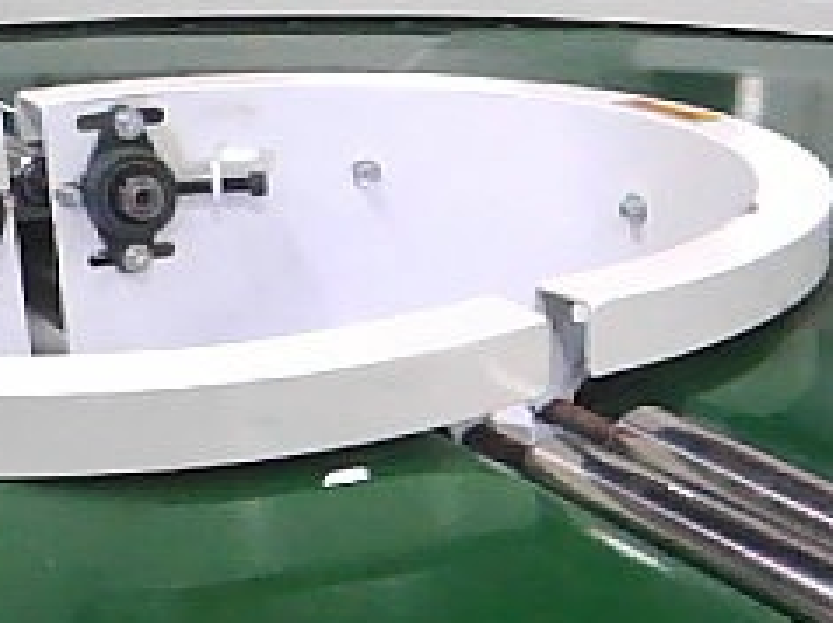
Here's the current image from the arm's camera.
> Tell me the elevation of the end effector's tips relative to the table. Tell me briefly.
The tool tip's height over the table is 17.7 cm.
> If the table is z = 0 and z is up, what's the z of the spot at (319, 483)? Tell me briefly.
The spot at (319, 483) is 0.0 cm above the table.
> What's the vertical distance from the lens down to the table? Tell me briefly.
The camera is 25.0 cm above the table.
